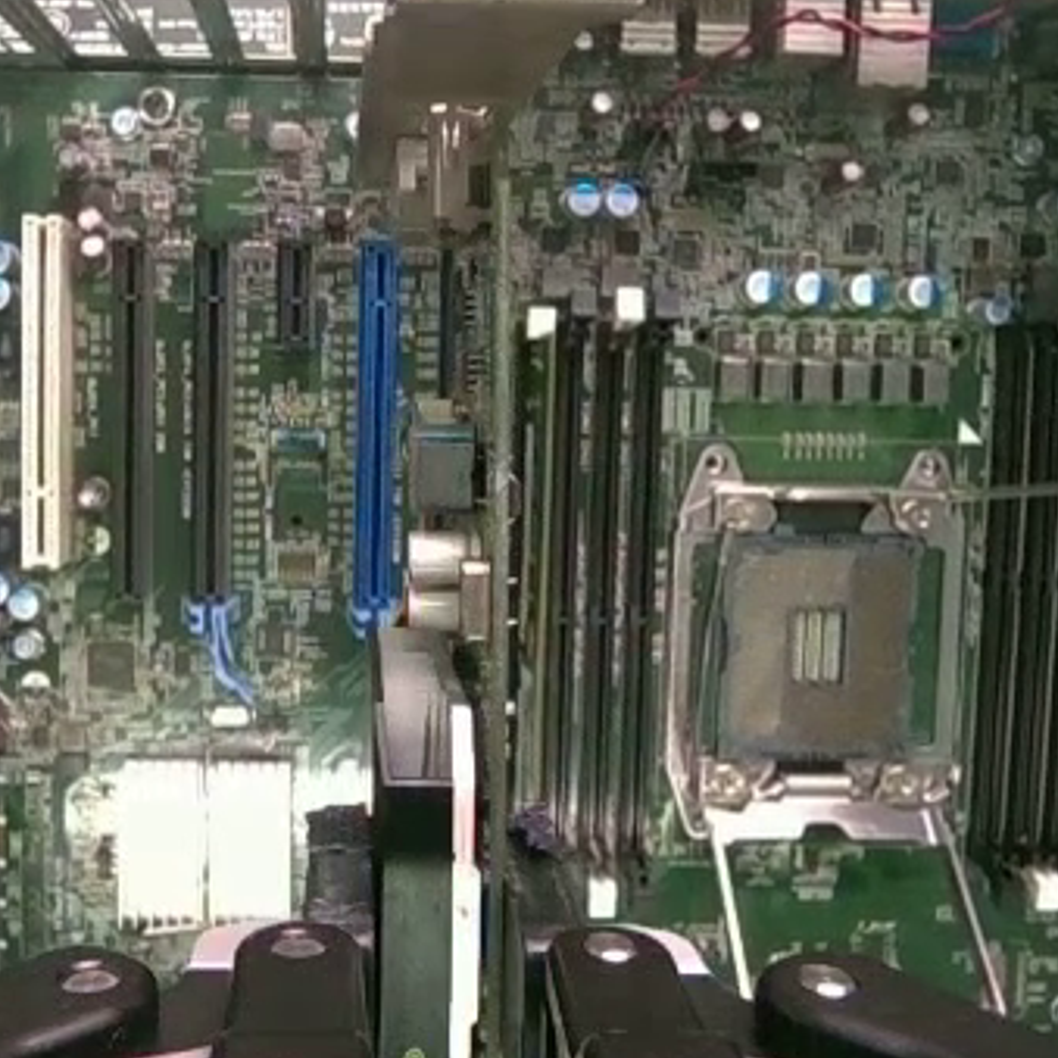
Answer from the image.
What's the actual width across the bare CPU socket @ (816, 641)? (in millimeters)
about 52 mm
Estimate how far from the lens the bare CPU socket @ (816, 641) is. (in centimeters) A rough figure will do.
about 32 cm
